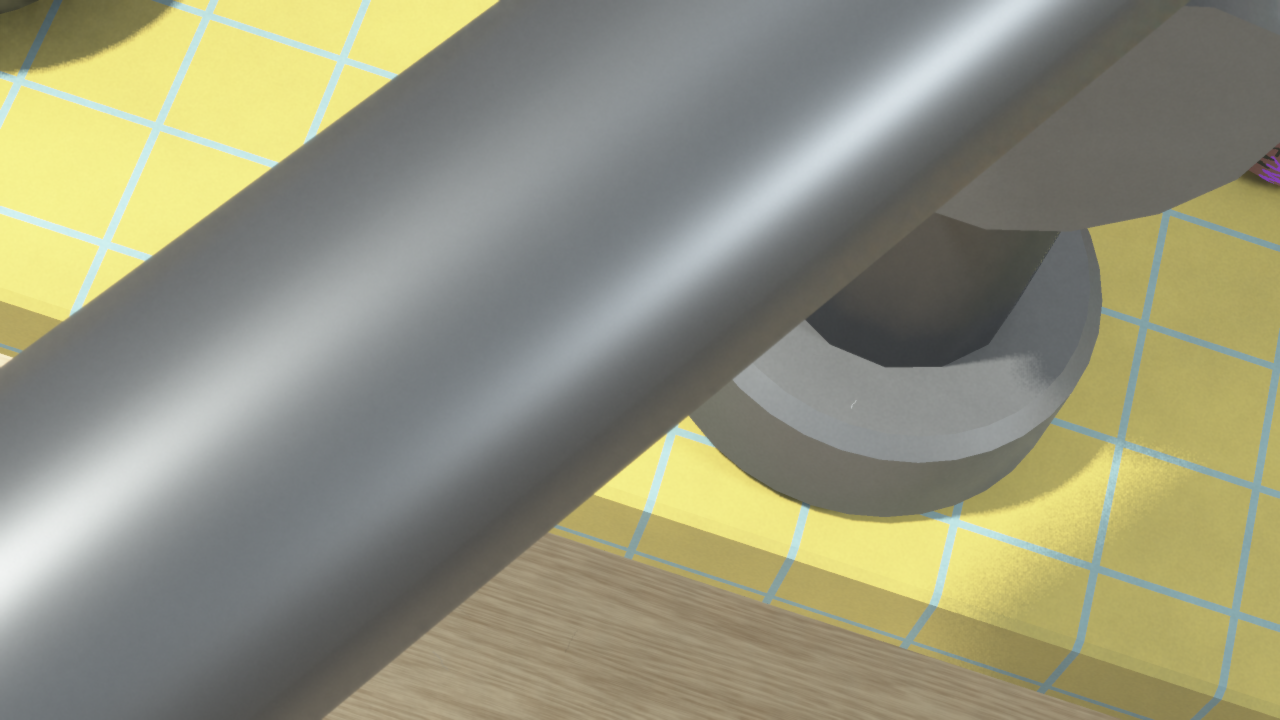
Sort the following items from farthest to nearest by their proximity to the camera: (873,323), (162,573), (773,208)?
(873,323) > (773,208) > (162,573)

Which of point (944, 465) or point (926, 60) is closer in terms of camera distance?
point (926, 60)

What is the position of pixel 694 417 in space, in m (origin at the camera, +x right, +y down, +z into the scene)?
(0.012, 0.012, 0.557)

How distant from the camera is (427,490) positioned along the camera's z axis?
285 millimetres

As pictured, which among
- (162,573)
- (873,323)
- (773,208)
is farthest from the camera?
(873,323)

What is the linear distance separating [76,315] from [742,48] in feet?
0.267

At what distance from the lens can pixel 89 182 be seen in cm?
56.5

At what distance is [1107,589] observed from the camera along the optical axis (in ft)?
1.843

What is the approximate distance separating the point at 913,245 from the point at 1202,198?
142mm

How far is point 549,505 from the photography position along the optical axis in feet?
0.985

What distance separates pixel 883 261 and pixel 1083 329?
0.213 feet

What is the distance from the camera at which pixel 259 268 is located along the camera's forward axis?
287 mm

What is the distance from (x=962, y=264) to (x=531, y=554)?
0.737 m

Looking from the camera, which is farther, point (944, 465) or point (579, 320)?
point (944, 465)

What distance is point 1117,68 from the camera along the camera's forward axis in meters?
0.422

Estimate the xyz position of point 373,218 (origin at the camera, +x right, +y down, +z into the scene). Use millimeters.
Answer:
(-29, -16, 289)

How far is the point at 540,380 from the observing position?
0.950 ft

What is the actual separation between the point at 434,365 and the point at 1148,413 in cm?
32.9

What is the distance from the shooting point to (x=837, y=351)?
1.761 feet

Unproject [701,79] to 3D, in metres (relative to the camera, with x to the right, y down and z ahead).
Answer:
(0.007, -0.032, 0.298)

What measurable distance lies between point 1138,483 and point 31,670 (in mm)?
353

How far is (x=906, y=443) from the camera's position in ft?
1.742

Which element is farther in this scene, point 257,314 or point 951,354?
point 951,354
